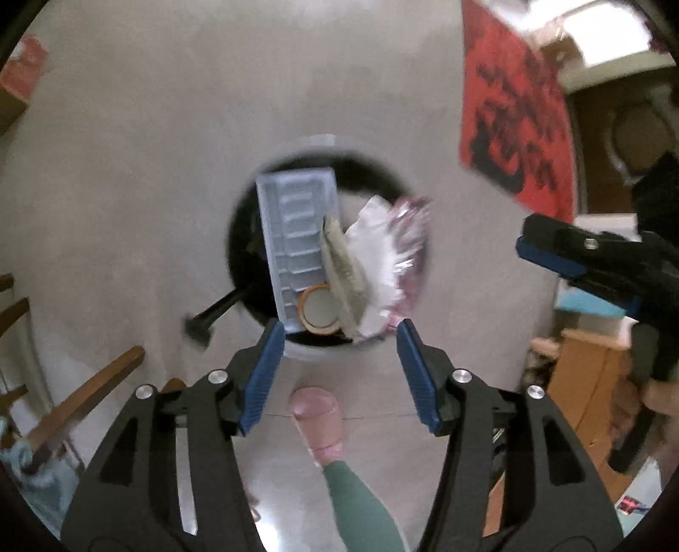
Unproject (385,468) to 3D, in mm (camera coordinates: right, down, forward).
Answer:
(77, 353, 354)

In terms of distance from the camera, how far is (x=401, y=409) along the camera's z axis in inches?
13.86

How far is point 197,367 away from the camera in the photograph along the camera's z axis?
0.286 meters

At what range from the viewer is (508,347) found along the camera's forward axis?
1.180 ft

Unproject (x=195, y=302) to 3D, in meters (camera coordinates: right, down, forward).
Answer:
(-0.174, 0.043, 0.279)

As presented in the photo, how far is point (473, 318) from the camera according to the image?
339 mm

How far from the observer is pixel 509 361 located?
36.1 centimetres

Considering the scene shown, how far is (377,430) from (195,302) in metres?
0.319

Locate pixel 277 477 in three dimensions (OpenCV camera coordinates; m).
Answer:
(-0.109, 0.366, 0.336)

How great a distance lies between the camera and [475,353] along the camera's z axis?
343 millimetres

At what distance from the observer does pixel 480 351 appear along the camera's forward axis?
345 mm

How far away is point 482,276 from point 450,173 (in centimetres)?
15.2

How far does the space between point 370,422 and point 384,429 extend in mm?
31

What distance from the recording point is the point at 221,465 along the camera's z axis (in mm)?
46

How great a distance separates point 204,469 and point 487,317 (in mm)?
395

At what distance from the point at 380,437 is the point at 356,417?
64mm

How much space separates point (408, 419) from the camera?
0.356 m
